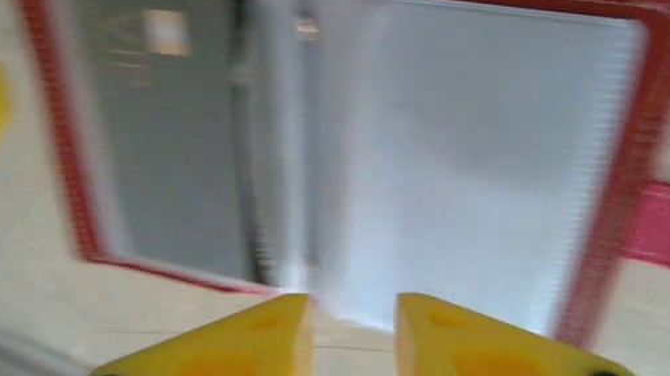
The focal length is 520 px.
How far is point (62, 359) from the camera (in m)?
0.227
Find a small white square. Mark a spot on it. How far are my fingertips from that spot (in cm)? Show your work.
Where the fingertips would meet: pixel (352, 320), depth ≈ 9.3 cm
Small white square: pixel (168, 36), depth ≈ 12.3 cm
Ahead = object depth − fingertip depth = 12.3 − 9.3 = 3.0 cm
Right of the fingertips ≈ -4.4 cm
Down from the fingertips ≈ -5.6 cm
Straight-line distance = √(ahead² + right² + down²) = √(3.0² + (-4.4)² + (-5.6)²) = 7.7 cm
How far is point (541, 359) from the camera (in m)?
0.066
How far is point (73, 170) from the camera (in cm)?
16.5
